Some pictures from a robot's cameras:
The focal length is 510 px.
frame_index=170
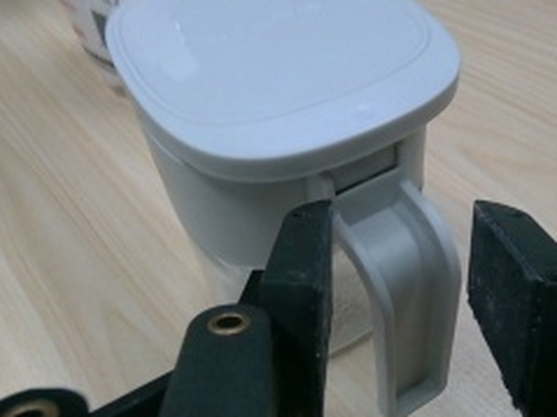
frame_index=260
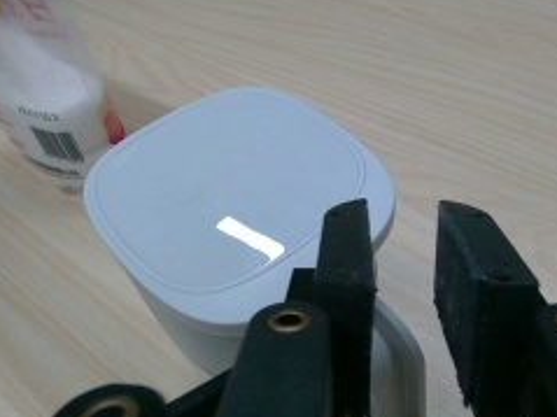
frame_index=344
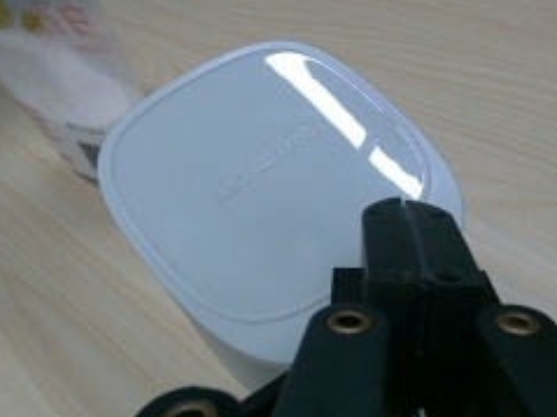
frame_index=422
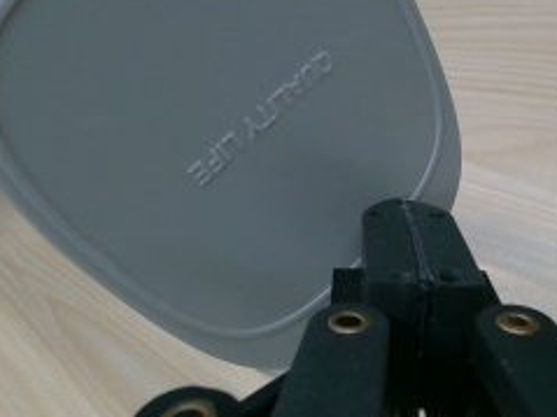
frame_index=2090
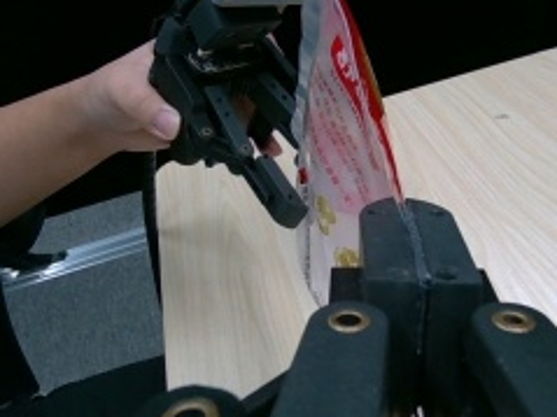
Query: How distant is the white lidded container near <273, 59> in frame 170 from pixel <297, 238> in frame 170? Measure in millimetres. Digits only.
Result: 53
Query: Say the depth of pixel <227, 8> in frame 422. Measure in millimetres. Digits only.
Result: 84
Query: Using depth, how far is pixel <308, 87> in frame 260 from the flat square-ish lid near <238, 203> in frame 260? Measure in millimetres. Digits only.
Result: 242
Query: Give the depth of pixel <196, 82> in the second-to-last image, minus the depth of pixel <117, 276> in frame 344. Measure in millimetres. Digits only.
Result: -203
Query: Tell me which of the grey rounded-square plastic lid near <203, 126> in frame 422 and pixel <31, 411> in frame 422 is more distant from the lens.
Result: pixel <31, 411> in frame 422
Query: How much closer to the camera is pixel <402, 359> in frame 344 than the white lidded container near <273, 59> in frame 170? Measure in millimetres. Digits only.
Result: 40
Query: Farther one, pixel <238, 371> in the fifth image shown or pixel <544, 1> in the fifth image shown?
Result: pixel <544, 1> in the fifth image shown
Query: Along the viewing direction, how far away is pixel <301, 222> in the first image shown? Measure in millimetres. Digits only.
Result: 89
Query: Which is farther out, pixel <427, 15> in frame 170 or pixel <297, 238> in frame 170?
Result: pixel <427, 15> in frame 170
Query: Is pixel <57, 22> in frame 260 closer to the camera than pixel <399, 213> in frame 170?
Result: No
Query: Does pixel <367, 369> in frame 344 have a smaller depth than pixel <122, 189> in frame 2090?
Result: Yes
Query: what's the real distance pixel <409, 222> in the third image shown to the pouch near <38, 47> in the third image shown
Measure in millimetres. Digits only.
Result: 212
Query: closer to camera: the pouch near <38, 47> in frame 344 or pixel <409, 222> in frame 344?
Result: pixel <409, 222> in frame 344
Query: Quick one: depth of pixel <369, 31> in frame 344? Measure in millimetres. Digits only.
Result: 400
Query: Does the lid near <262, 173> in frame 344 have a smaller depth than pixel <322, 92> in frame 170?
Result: No
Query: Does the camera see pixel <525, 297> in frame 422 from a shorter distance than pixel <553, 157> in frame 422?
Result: Yes
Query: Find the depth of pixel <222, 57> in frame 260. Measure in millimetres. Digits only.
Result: 411
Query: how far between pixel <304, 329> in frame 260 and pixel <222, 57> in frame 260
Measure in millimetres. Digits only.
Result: 370
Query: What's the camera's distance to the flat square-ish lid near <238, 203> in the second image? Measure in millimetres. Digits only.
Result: 144
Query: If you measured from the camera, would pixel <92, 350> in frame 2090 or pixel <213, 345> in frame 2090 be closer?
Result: pixel <213, 345> in frame 2090
